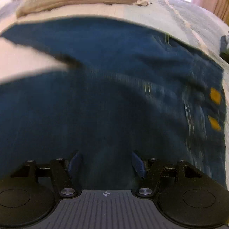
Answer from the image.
Is the distance from the camera to the grey-blue blanket at (177, 23) smaller than the distance from the camera to point (99, 221)?
Answer:
nope
Is point (183, 51) or point (69, 203) the nearer one? Tell me briefly.
Answer:
In the comparison between point (183, 51) and point (69, 203), the closer to the camera is point (69, 203).
Depth estimate for point (201, 56), please. Give it in centimeters. Tell me briefly.
Answer:
From where the picture was taken, point (201, 56) is about 26.3 cm away.
When you look at this picture and think about how far things are from the camera, which would you say is nearer, point (147, 183) or point (97, 26)? Tell me briefly.
Answer:
Out of point (147, 183) and point (97, 26), closest to the camera is point (147, 183).
i need the depth for point (182, 61)
Give it in centimeters. Tell me briefly.
Answer:
The depth of point (182, 61) is 23.4 cm.
Checking: how far is the grey-blue blanket at (177, 23) from point (99, 221)? Give it in centimeters. Tell me briefly.
Answer:
The estimated distance from point (99, 221) to the grey-blue blanket at (177, 23) is 60.1 cm.
Any idea how far point (182, 61) is from point (97, 26)? Give it in centimeters. Tell me briefly.
Answer:
Straight-line distance, point (182, 61) to point (97, 26): 24.6 cm.
Could you tell me how far apart point (69, 203) and point (147, 183) really are? Give it in centimeters. Tell me briefly.
Answer:
Measured point to point, point (69, 203) and point (147, 183) are 4.2 cm apart.
